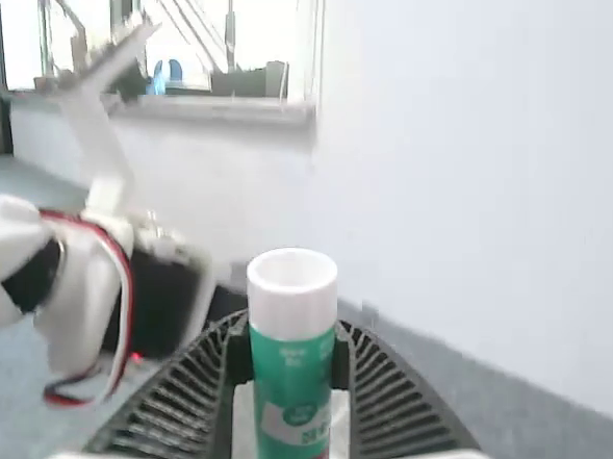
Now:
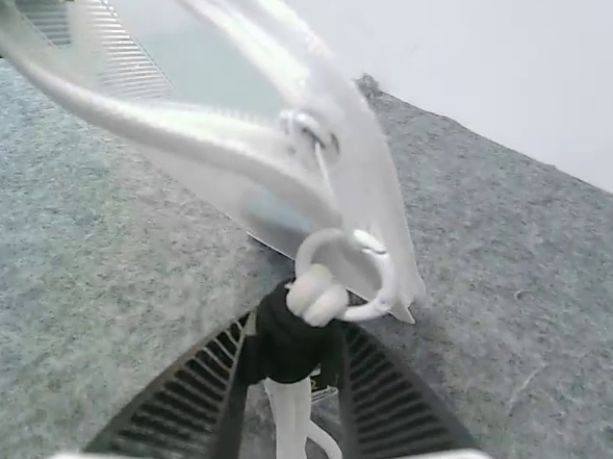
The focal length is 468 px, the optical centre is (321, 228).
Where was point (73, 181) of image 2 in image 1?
hidden
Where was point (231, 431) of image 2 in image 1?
on the gripper
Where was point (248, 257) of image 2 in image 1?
hidden
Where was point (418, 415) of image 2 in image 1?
on the gripper
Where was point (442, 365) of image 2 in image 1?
out of view
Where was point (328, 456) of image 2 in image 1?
out of view
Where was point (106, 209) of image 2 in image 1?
hidden
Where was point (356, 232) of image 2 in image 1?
hidden
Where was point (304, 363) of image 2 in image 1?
moved
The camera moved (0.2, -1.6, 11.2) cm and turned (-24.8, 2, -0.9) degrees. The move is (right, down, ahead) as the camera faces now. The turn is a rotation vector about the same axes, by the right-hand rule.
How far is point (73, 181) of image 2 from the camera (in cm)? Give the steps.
Same point in image 1: hidden, so can't triangulate
Depth ≈ 30.9 cm
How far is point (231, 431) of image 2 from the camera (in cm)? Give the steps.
Same point in image 1: it moves with the camera, so can't triangulate
Depth ≈ 9.7 cm
